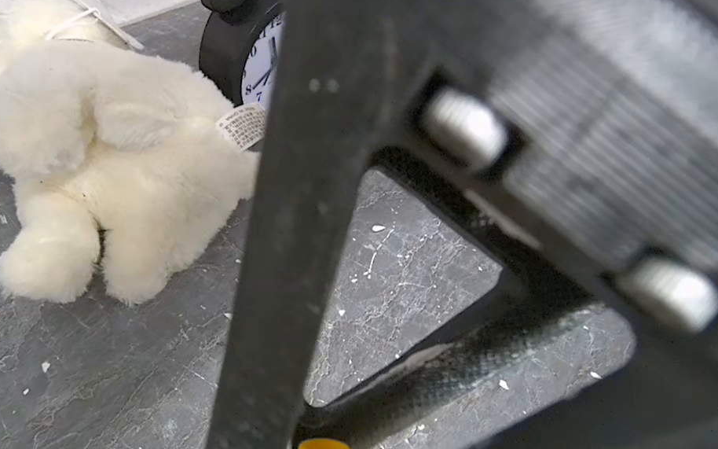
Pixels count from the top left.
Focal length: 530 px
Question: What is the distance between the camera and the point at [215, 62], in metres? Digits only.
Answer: 0.377

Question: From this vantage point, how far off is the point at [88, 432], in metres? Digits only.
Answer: 0.251

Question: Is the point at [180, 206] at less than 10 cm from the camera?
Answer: No

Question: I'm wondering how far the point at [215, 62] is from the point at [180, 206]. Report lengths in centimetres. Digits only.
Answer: 12.7

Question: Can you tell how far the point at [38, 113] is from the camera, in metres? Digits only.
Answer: 0.232

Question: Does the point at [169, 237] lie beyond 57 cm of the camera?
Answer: No

